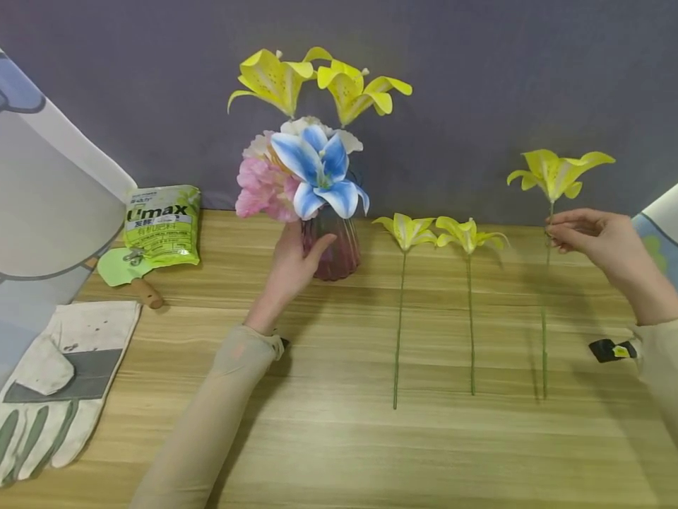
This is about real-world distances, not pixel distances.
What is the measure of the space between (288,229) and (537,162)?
36.1 cm

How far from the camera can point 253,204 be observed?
35.8 centimetres

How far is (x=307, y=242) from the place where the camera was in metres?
0.485

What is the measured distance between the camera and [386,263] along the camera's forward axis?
58.0cm

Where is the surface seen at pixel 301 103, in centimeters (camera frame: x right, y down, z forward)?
(-5.2, -23.5, 45.4)

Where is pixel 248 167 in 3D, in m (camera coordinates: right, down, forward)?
(-0.099, -0.105, 0.358)

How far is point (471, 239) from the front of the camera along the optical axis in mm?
543

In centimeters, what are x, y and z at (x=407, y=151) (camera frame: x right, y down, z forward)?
(26.7, -44.4, 122.8)

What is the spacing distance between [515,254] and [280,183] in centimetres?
47.4

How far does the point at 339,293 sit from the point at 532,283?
1.142 feet

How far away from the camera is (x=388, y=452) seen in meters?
0.401

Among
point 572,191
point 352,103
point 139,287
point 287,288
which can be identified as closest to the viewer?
point 352,103

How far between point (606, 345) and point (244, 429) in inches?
18.70

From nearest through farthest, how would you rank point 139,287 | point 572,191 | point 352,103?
point 352,103
point 572,191
point 139,287

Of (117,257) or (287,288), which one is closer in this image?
(287,288)

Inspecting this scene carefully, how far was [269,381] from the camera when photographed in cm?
46.1

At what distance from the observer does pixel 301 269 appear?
432mm

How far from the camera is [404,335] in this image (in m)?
0.499

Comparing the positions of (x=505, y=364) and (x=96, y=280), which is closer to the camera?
(x=505, y=364)

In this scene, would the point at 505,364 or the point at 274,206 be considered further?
the point at 505,364

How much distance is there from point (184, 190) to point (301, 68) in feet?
1.376

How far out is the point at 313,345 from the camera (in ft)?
1.603

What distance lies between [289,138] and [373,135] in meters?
0.972
